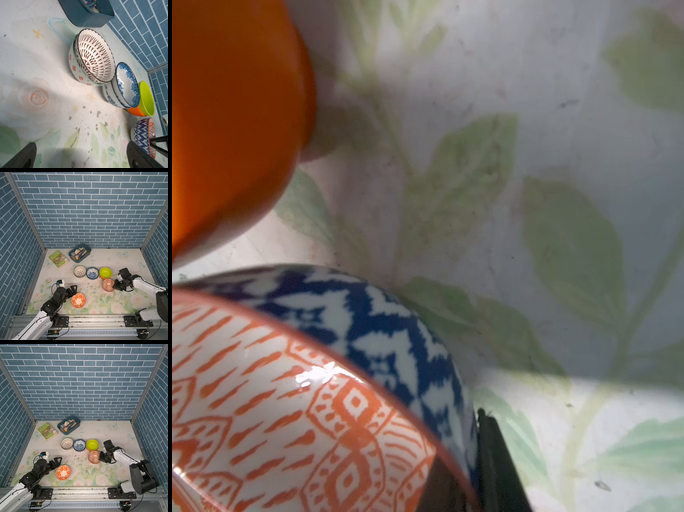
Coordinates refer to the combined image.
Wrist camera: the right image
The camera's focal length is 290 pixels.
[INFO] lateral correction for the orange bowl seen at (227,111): left
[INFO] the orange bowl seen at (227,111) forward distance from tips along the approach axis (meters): 0.008
